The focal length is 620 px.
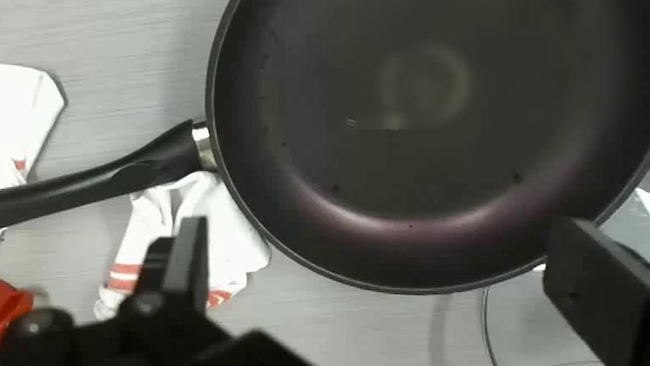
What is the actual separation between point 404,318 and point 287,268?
12.2cm

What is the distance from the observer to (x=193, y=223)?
0.149 meters

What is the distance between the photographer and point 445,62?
478 millimetres

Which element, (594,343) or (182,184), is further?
(182,184)

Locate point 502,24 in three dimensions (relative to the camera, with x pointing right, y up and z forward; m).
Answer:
(0.129, 0.116, 0.467)

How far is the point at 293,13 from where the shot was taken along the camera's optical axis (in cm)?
45.6

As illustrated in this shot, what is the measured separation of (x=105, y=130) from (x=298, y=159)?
162 mm

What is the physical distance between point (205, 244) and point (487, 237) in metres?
0.411

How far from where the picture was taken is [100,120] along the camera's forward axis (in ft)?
1.619

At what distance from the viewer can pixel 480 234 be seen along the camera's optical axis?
0.530 metres

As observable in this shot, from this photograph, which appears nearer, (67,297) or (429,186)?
(429,186)

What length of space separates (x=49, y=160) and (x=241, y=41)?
0.205 metres

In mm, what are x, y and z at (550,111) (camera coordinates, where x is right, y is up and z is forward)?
(173, 56, 499)

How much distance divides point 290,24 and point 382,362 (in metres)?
0.344

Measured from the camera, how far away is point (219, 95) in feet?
1.441

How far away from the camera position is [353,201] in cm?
53.2

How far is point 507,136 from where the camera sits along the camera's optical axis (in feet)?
1.665

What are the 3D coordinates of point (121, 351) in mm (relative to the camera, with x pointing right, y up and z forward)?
(-37, -30, 109)

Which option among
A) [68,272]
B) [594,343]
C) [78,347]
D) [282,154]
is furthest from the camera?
[68,272]

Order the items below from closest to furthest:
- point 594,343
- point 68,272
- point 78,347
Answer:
point 78,347
point 594,343
point 68,272

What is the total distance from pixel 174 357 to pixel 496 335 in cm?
54.5

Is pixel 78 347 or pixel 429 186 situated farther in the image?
pixel 429 186

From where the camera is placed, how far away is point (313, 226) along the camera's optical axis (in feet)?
1.695
